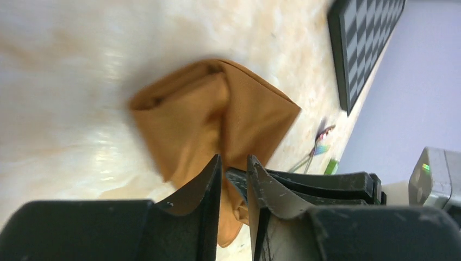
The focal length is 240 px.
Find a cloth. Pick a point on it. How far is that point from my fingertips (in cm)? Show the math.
Where the fingertips would meet: pixel (234, 161), depth: about 14.9 cm
Cloth: pixel (212, 111), depth: about 18.7 cm
Ahead = object depth - fingertip depth = 18.7 - 14.9 = 3.8 cm
Right of the fingertips: about -1.8 cm
Down from the fingertips: about -3.5 cm
Straight-line distance = sqrt(ahead^2 + right^2 + down^2) = sqrt(3.8^2 + (-1.8)^2 + (-3.5)^2) = 5.5 cm
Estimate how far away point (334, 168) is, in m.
0.687
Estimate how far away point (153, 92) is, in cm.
15.7
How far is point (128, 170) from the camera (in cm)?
16.9
